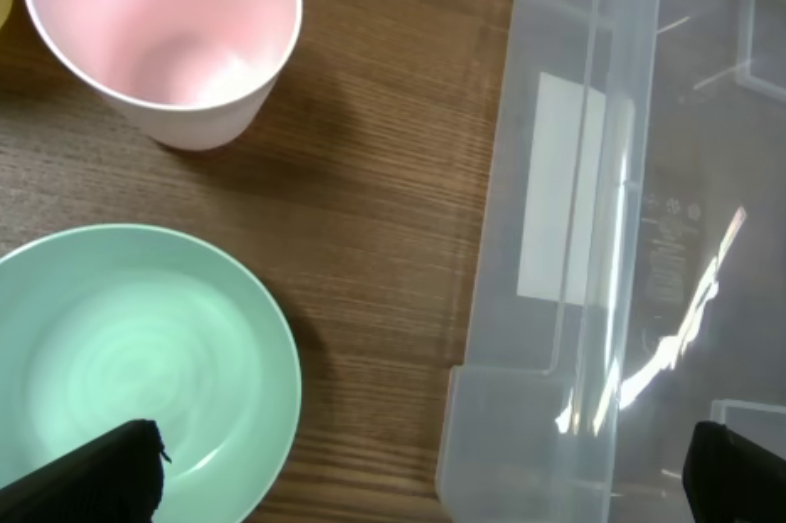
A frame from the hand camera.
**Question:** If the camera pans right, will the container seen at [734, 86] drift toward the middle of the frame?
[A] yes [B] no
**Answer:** A

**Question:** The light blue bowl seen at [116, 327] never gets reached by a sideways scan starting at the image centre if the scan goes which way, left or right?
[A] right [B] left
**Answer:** A

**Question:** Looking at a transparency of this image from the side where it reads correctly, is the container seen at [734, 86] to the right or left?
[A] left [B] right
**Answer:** B

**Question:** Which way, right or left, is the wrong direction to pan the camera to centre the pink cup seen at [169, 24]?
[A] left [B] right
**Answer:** B

